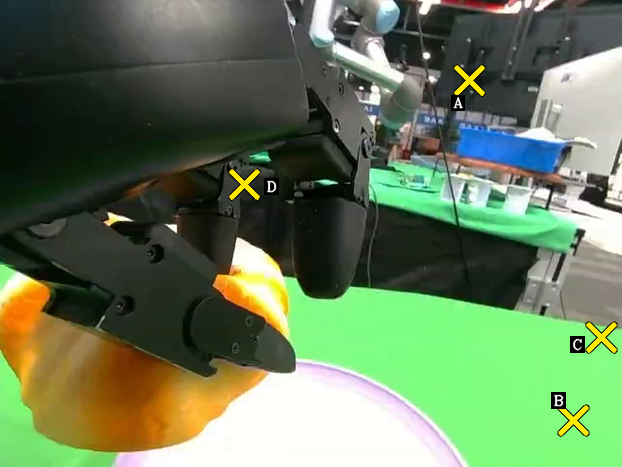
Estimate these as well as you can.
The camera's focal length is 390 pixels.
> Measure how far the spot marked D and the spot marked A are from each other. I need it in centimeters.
Around 186.5 centimetres, point to point.
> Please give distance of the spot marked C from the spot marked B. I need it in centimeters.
~23.3 centimetres
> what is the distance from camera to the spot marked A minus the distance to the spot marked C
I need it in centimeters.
171.9 centimetres, approximately.
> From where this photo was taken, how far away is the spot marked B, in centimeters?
About 32.1 centimetres.
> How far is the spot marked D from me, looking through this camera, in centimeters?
Maybe 89.4 centimetres.
